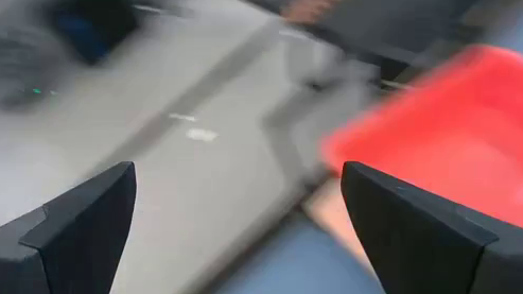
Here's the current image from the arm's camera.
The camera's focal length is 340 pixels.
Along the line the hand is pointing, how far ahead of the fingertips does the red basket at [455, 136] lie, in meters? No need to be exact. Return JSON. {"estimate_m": 0.16}
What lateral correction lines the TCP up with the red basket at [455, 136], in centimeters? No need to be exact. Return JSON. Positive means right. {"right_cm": 19}
